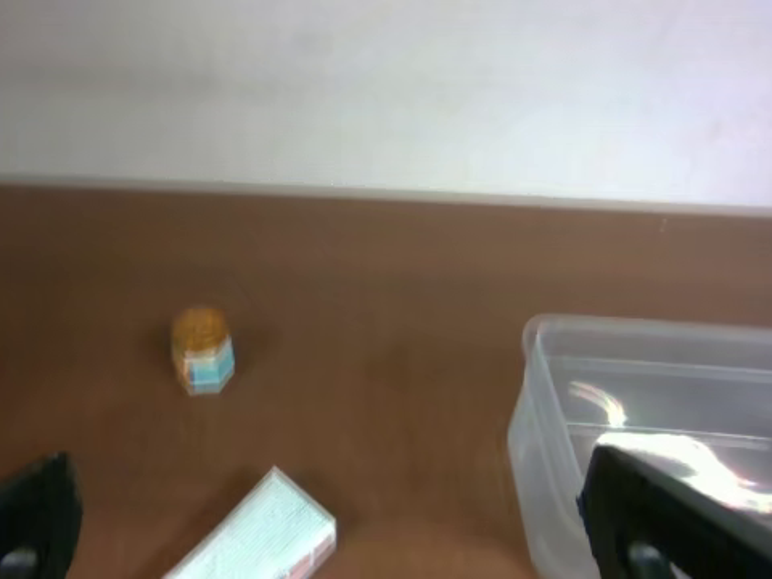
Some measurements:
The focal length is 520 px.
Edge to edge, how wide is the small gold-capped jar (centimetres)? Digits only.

4.2

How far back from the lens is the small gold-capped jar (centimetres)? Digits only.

37.6

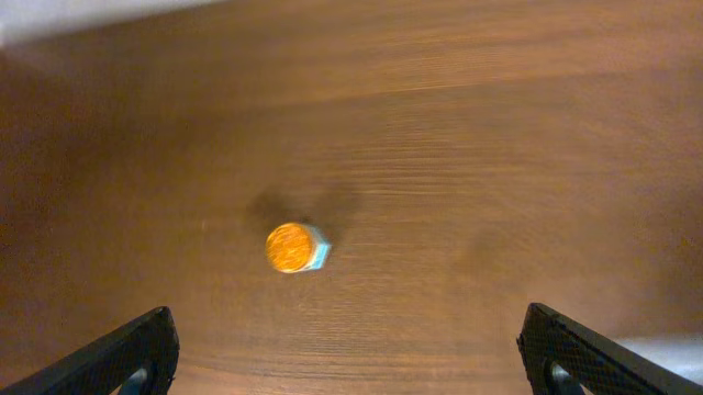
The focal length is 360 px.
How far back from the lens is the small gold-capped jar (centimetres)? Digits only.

30.4

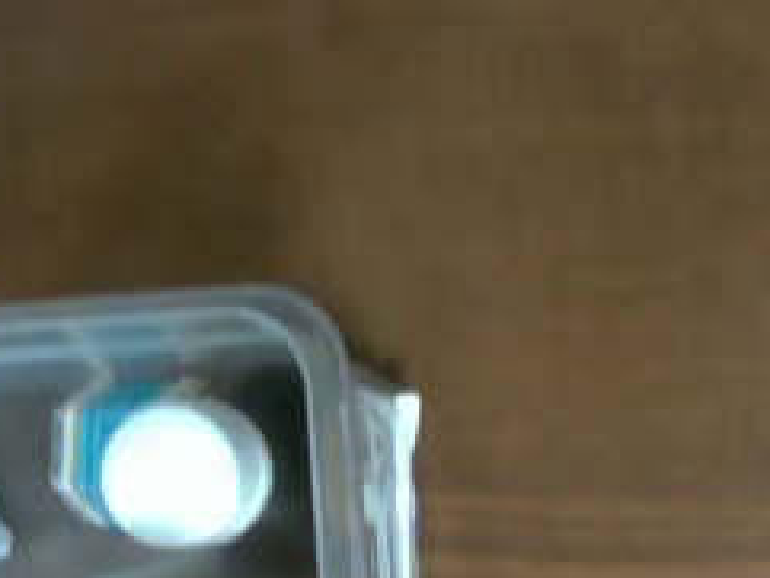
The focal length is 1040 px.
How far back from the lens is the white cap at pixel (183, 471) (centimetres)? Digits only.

20.5

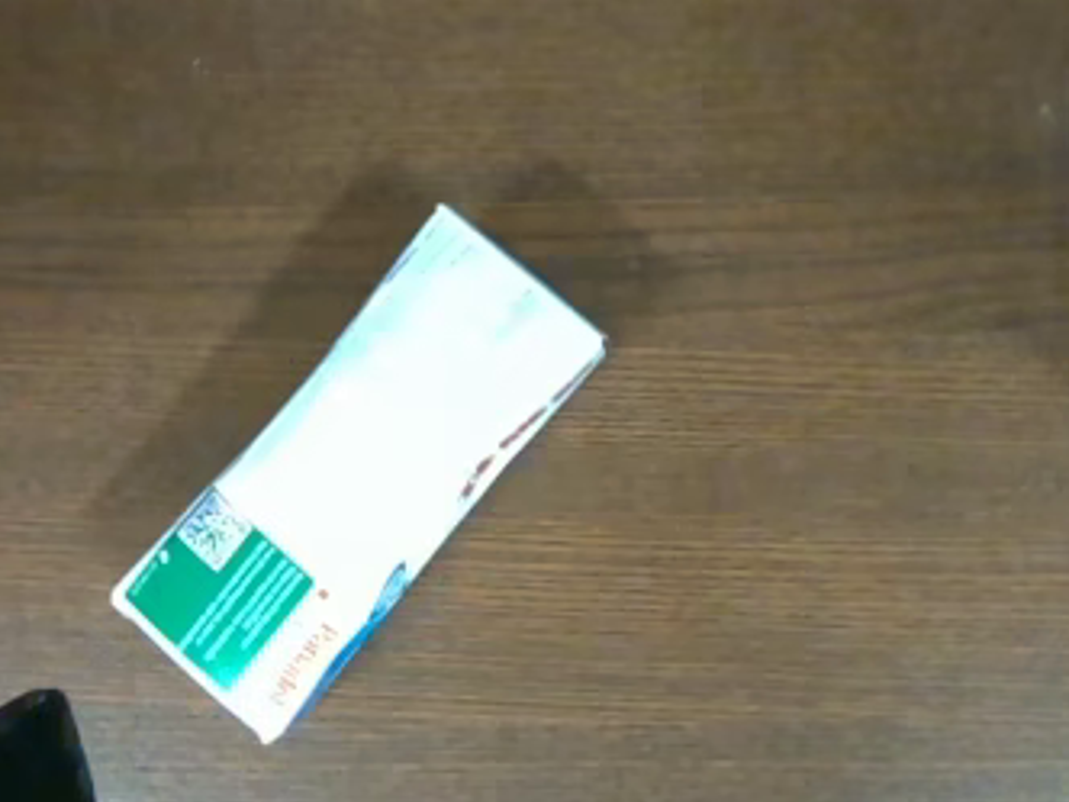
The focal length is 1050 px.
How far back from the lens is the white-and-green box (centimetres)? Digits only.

23.1

